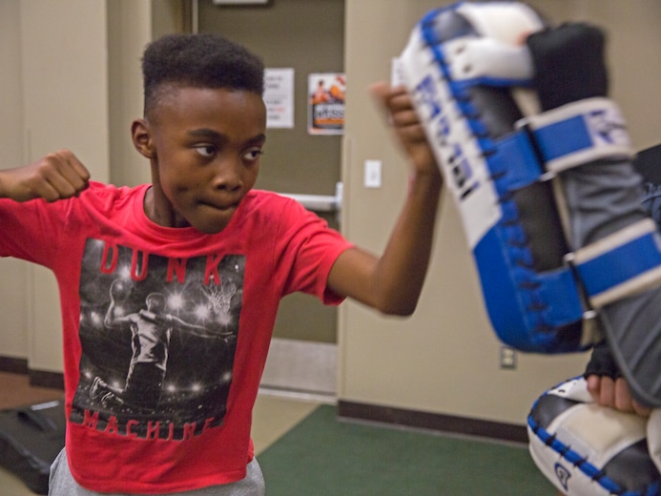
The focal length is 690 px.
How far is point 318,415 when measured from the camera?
3.74 m

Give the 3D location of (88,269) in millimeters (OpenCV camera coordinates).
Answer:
(-431, 38, 1229)

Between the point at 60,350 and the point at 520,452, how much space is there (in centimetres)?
268

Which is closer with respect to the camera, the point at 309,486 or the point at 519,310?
the point at 519,310

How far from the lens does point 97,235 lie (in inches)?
48.8

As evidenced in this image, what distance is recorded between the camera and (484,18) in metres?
0.76

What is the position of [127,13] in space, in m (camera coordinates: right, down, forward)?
(-1.14, -1.32, 3.89)

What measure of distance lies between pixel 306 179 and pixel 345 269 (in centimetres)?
292

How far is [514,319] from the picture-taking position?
76 cm

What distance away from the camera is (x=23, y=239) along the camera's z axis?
4.09 feet

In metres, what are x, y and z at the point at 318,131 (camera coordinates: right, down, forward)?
(-0.07, -0.67, 3.95)

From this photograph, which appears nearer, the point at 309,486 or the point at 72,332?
the point at 72,332

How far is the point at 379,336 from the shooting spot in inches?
140

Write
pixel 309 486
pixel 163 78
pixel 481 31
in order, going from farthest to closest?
pixel 309 486 > pixel 163 78 > pixel 481 31

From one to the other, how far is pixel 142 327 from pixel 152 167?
28 cm

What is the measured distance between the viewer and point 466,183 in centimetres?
77

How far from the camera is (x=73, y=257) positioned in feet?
4.07

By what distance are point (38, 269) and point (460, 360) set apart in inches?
99.3

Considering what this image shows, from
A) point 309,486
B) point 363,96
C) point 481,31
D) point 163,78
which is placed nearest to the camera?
point 481,31

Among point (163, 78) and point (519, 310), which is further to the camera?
point (163, 78)

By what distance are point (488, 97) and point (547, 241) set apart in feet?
0.56

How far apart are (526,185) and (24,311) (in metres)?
4.26

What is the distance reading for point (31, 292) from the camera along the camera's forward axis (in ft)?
13.7
